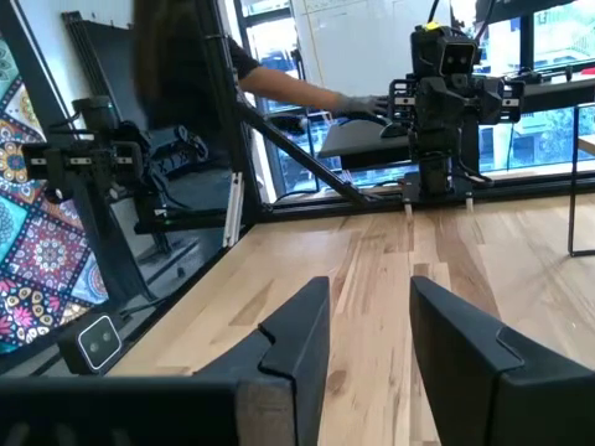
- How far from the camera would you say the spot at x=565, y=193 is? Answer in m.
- I'd estimate 0.649 m.
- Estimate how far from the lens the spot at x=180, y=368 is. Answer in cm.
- Roughly 41.9 cm.
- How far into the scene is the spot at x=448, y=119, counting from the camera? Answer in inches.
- 18.8 in from the camera.
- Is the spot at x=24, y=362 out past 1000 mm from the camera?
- yes
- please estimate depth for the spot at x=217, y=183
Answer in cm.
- Roughly 91.6 cm from the viewpoint.
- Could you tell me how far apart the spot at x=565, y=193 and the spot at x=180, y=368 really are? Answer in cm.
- About 65.4 cm, straight-line.
